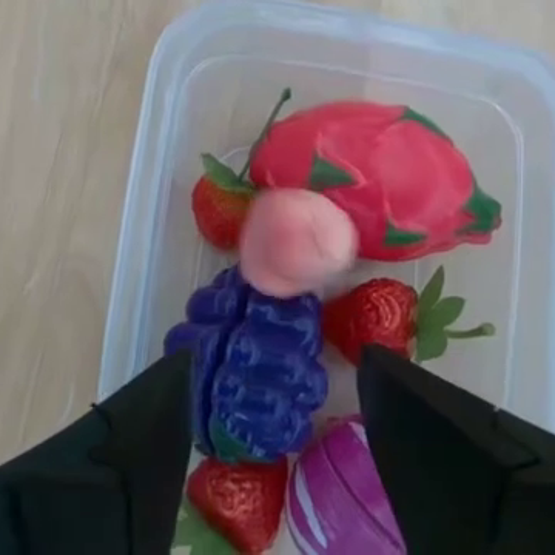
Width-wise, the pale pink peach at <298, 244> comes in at 3.1 centimeters.
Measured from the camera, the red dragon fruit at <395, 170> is 13.7 centimeters away.
